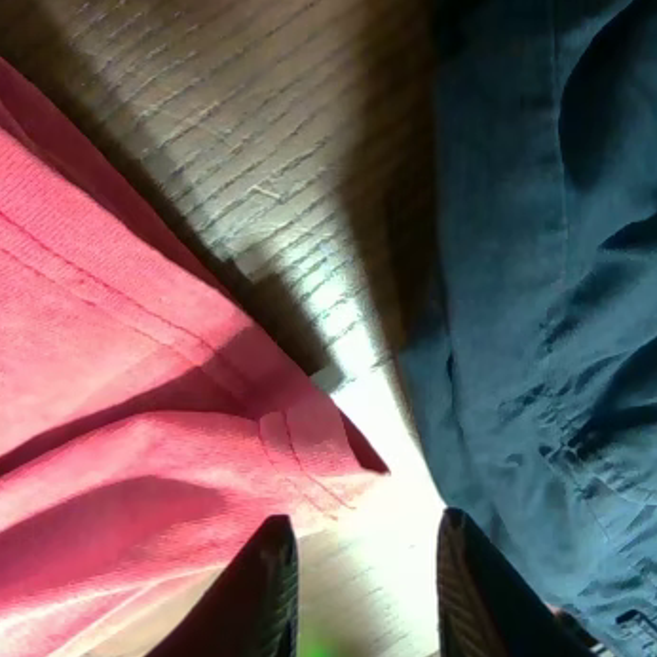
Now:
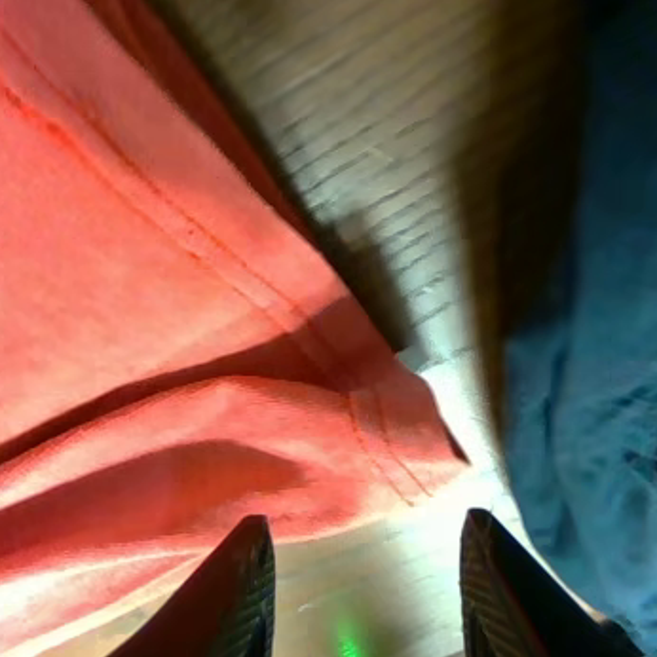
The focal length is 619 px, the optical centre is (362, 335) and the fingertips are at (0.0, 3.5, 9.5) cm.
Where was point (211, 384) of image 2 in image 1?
[129, 422]
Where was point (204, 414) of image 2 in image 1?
[125, 453]
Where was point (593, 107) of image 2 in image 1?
[443, 136]
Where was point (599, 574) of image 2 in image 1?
[531, 566]
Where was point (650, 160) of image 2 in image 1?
[494, 181]
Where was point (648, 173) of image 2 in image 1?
[493, 192]
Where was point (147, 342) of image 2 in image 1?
[58, 389]
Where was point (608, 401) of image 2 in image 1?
[510, 401]
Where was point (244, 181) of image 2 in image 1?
[127, 229]
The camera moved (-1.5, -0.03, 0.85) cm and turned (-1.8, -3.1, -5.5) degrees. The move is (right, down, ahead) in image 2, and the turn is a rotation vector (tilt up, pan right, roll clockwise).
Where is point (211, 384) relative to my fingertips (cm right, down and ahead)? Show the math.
In image 1: (129, 422)
Lens distortion: small
Corrected for the turn = (129, 422) rotated by (1.8, 3.1, 5.5) degrees = (161, 380)
Disparity in x = 161 - 211 = -50 px
Pixels from centre = 161 - 362 = -201 px
Depth = (focal length × move right - pixels from centre × move ahead) / disparity = (619 × (-1.5) - (-201) × 0.85) / (-50) = (-928.5 - (-170.85)) / (-50) = -757.65 / (-50) = 15.2 cm
Right of the camera = (x - centre x) × depth / focal length = (211 - 362) × 15.2 / 619 = -3.7 cm
Down from the camera = (y - centre y) × depth / focal length = (384 - 335) × 15.2 / 619 = 1.2 cm
From the fingertips = (right, down, depth) - fingertips = (-3.7, 1.2, 15.2) - (0.0, 3.5, 9.5) = (-3.7, -2.3, 5.7) cm
Between the fingers? no
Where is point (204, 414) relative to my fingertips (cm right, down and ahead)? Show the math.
In image 1: (125, 453)
Lens distortion: small
Corrected for the turn = (125, 453) rotated by (1.8, 3.1, 5.5) degrees = (155, 410)
Disparity in x = 155 - 204 = -49 px
Pixels from centre = 155 - 362 = -207 px
Depth = (focal length × move right - pixels from centre × move ahead) / disparity = (619 × (-1.5) - (-207) × 0.85) / (-49) = (-928.5 - (-175.95)) / (-49) = -752.55 / (-49) = 15.4 cm
Right of the camera = (x - centre x) × depth / focal length = (204 - 362) × 15.4 / 619 = -3.9 cm
Down from the camera = (y - centre y) × depth / focal length = (414 - 335) × 15.4 / 619 = 2.0 cm
From the fingertips = (right, down, depth) - fingertips = (-3.9, 2.0, 15.4) - (0.0, 3.5, 9.5) = (-3.9, -1.5, 5.9) cm
Between the fingers? no
